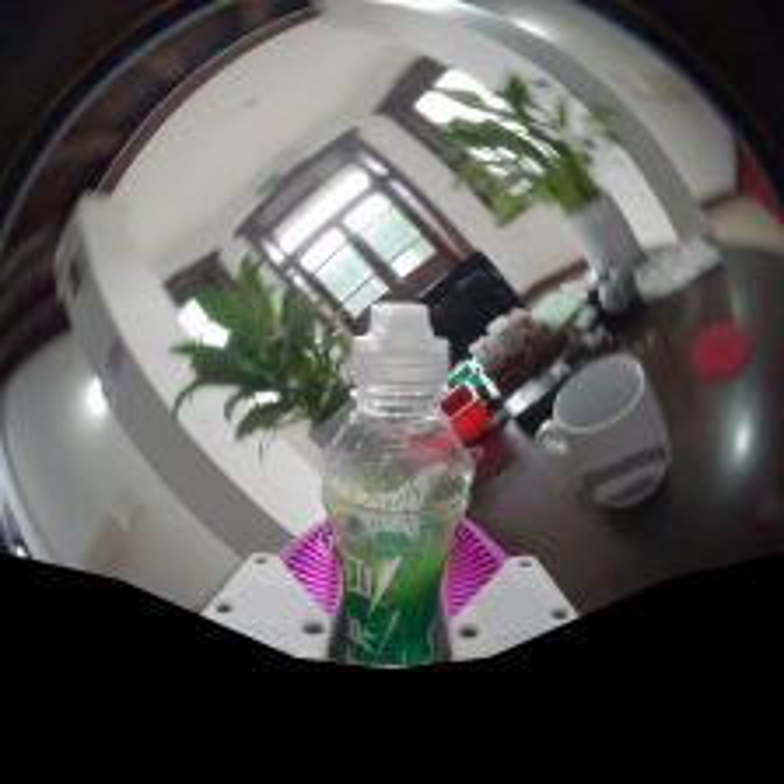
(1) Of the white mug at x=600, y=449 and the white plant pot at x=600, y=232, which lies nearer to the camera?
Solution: The white mug.
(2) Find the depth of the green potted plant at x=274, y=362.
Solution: 18.7in.
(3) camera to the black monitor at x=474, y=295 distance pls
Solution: 37.0in.
